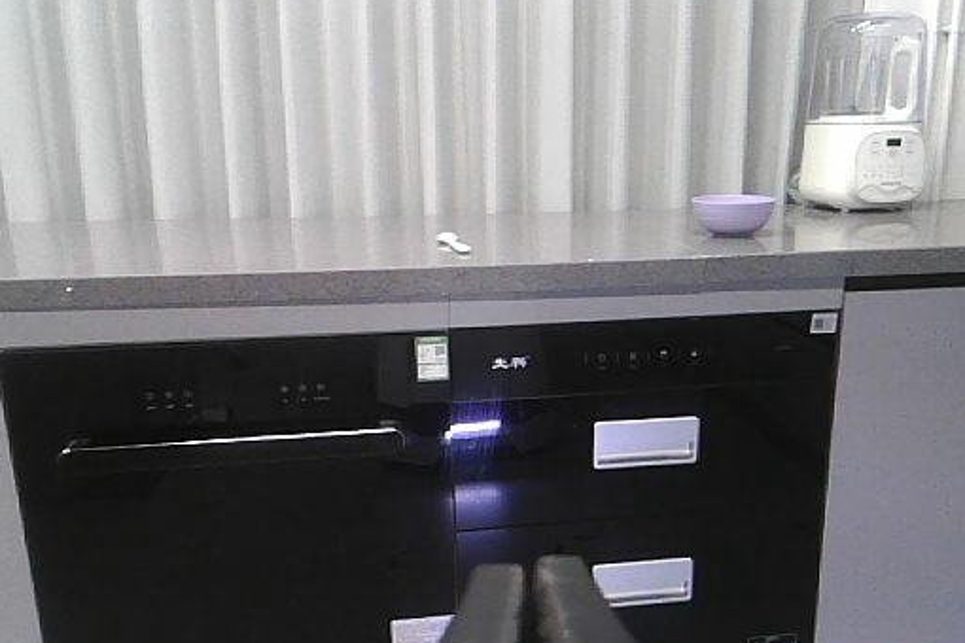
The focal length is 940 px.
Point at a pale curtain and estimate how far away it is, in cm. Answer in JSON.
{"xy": [315, 89], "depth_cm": 179.9}
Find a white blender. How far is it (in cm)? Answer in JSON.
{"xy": [861, 116], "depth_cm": 177.3}
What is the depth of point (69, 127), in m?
1.766
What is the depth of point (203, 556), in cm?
132.2
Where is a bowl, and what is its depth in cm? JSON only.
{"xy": [733, 210], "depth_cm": 145.4}
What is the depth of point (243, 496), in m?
1.307
